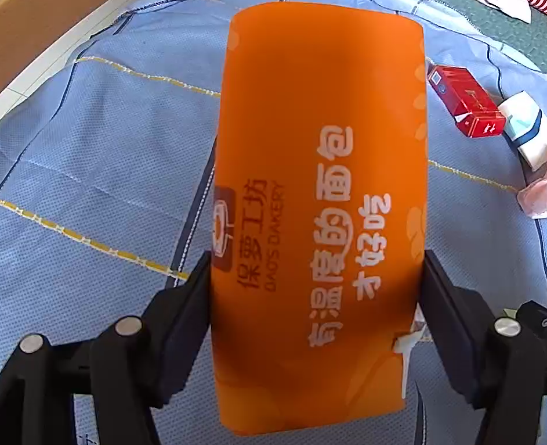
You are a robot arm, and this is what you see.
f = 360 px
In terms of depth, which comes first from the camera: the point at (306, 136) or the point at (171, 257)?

The point at (306, 136).

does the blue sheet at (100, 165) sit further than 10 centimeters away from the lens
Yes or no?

Yes.

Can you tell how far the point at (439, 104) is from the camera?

34.3 centimeters.

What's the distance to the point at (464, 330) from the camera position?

7.3 centimeters.

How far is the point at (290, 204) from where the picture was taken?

9.4 centimeters.

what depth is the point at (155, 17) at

33.1 centimeters.

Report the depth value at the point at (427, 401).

20.1 centimeters.

